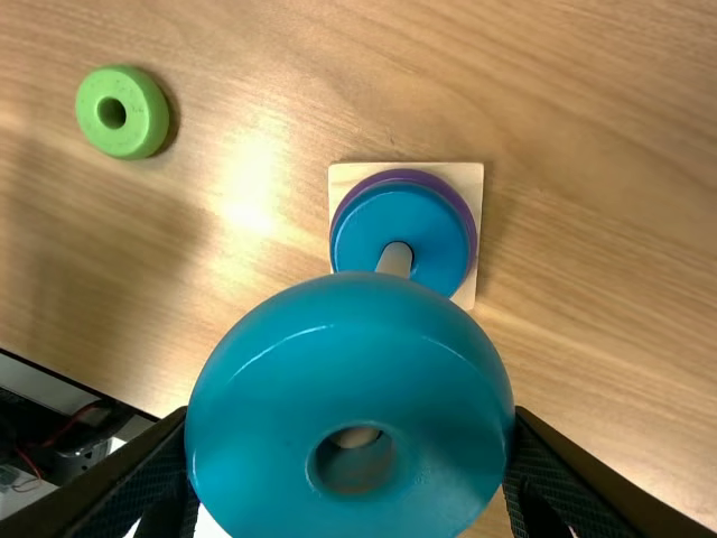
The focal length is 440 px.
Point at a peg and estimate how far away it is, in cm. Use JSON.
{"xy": [392, 261], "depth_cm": 18.0}
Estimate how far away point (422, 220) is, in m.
0.20
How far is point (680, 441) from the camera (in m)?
0.28
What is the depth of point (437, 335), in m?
0.07
